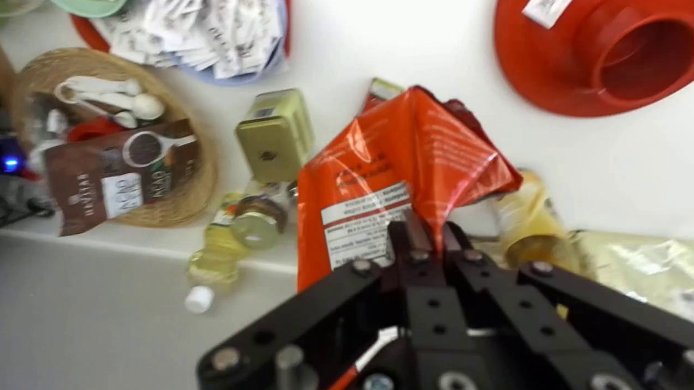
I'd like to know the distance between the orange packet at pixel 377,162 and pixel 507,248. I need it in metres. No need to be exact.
0.37

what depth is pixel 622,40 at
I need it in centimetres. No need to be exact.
45

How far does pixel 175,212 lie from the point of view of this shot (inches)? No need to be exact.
26

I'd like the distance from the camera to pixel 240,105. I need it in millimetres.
575

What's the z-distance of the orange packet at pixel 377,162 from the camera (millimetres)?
179

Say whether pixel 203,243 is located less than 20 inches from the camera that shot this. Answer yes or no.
No

